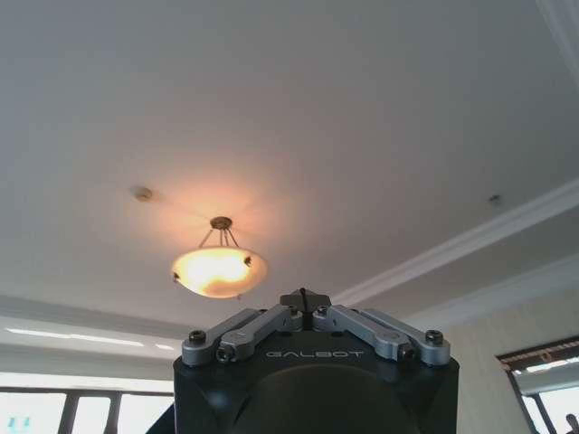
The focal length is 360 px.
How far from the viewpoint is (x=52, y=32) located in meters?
1.194

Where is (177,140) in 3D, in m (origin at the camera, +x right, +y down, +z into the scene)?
(-0.498, -0.367, 1.644)

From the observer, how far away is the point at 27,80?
4.322 feet

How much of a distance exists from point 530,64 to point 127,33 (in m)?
1.619

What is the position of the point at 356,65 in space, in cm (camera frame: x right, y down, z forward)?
(29.0, -62.0, 141.7)

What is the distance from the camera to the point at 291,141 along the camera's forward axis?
5.668ft

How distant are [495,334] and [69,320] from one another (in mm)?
3780

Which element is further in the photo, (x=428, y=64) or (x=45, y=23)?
(x=428, y=64)

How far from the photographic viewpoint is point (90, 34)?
121.5 cm

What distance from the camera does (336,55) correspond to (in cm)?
137.7

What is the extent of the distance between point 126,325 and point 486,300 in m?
3.405

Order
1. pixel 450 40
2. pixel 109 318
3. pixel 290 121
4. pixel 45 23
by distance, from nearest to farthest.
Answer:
pixel 45 23 < pixel 450 40 < pixel 290 121 < pixel 109 318

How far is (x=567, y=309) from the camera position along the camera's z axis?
3.006m

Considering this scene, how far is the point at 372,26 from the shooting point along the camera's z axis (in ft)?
4.267

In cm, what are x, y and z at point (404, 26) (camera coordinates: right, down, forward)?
(44.8, -72.1, 131.1)

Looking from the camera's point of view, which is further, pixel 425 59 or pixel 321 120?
pixel 321 120

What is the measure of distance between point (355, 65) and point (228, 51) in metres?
0.503

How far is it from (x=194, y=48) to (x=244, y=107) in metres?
0.321

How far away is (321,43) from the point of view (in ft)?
4.362

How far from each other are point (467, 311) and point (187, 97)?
3.360m

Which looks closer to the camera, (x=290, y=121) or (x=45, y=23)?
(x=45, y=23)

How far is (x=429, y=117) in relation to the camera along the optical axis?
168.7 centimetres

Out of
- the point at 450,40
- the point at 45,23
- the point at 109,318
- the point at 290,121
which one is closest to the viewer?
the point at 45,23
